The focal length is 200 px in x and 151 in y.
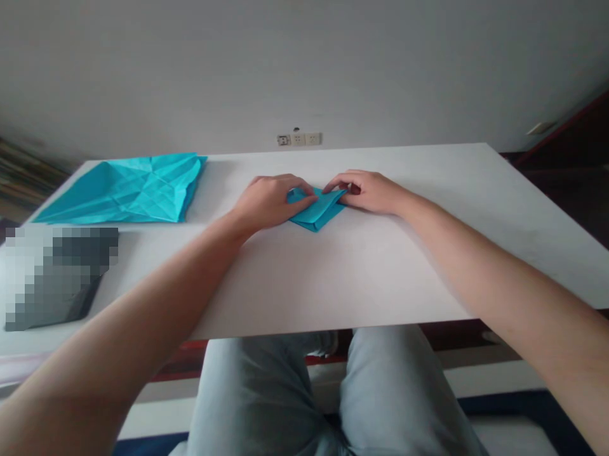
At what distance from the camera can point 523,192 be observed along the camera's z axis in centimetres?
33.0

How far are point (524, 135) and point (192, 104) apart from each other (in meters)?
1.949

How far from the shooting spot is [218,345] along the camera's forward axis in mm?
385

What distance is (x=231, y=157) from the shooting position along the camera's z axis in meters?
0.435

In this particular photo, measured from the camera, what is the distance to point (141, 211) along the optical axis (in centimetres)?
34.8

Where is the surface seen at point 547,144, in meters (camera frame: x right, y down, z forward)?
(1.416, -0.641, 1.069)

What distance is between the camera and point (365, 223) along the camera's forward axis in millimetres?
308

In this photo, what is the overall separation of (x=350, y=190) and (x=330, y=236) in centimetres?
12.2

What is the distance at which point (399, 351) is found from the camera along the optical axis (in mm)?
336

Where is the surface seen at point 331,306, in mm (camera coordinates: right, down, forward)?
(34, 129, 240)

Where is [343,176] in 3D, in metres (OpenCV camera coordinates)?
(0.062, -0.109, 0.312)

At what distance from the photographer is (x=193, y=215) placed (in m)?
0.346

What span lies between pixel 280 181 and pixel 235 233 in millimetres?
115

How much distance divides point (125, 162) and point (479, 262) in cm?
63.4

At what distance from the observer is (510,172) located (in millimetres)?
364

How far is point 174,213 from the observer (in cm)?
33.2
